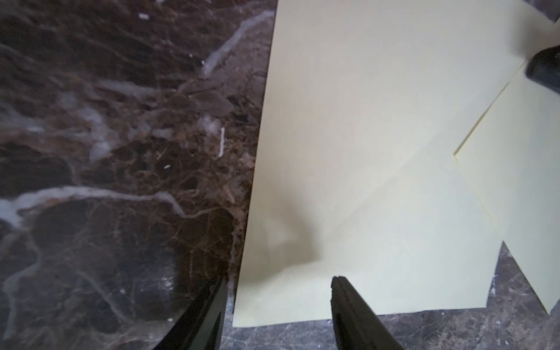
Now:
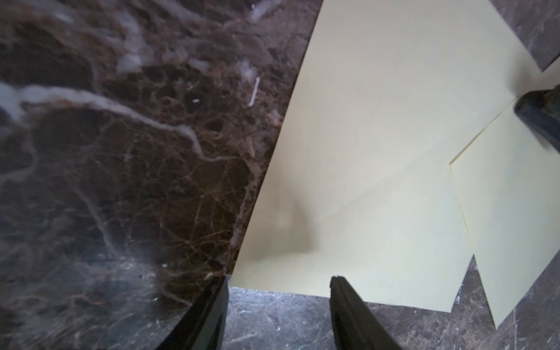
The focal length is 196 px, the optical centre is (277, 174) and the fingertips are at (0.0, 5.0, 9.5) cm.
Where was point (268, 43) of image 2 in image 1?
[225, 92]
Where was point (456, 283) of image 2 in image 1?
[488, 275]
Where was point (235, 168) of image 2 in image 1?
[218, 218]
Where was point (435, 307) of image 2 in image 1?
[466, 305]
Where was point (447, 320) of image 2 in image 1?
[484, 315]
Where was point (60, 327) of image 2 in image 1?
out of view
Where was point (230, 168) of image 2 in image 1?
[213, 219]
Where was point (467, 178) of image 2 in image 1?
[478, 163]
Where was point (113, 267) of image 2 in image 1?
[125, 330]
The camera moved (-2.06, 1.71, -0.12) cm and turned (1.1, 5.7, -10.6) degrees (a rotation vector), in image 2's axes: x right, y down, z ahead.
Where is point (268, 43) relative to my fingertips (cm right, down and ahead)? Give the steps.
Same point in image 1: (225, 92)
Lens distortion: small
Without the rotation = (225, 92) rotated by (-1.1, -5.7, 10.6) degrees = (220, 84)
Shift in x = 220 - 268 = -48 px
Pixels from centre = 220 - 277 = -57 px
Depth = (focal length * move right - pixels from centre * move ahead) / shift = (196 * (-2.06) - (-57) * (-0.12)) / (-48) = (-403.76 - 6.84) / (-48) = -410.6 / (-48) = 8.6 cm
Right of the camera: about -0.4 cm
Down from the camera: about -5.4 cm
Offset = (right, down, depth) - fingertips = (-0.4, -5.4, 8.6) - (0.0, 5.0, 9.5) = (-0.4, -10.4, -0.9) cm
Is that point where the fingertips would close? no
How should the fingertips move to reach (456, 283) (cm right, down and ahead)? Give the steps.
Same point in image 1: (488, 275)
Lens distortion: small
Without the rotation = (488, 275) rotated by (-1.1, -5.7, 10.6) degrees = (432, 303)
Shift in x = 432 - 456 = -24 px
Pixels from centre = 432 - 277 = 155 px
Depth = (focal length * move right - pixels from centre * move ahead) / shift = (196 * (-2.06) - 155 * (-0.12)) / (-24) = (-403.76 - (-18.6)) / (-24) = -385.16 / (-24) = 16.0 cm
Right of the camera: about 14.7 cm
Down from the camera: about 8.4 cm
Offset = (right, down, depth) - fingertips = (14.7, 8.4, 16.0) - (0.0, 5.0, 9.5) = (14.7, 3.4, 6.5) cm
Is that point where the fingertips would close? no
